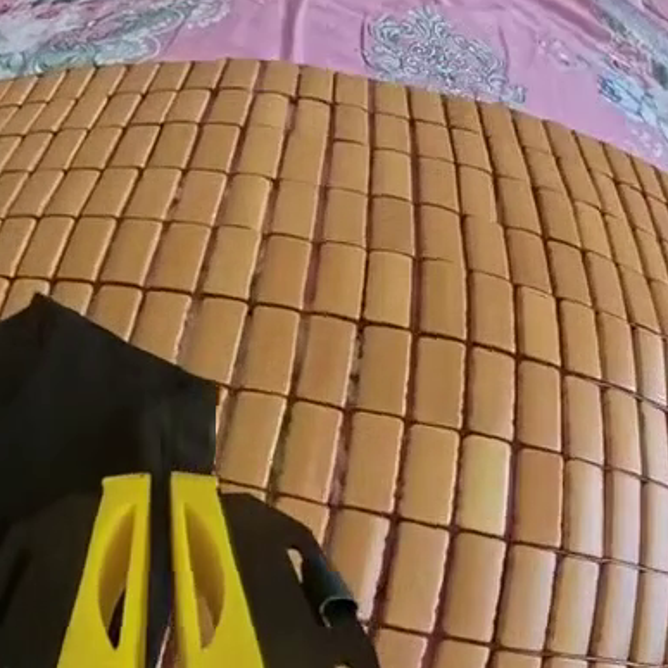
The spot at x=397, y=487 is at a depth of 16 cm.
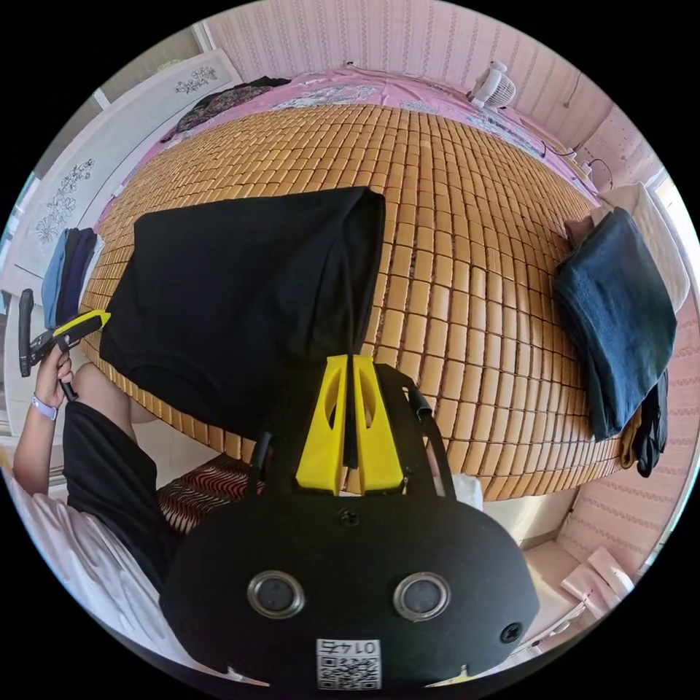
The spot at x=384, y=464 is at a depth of 6 cm.
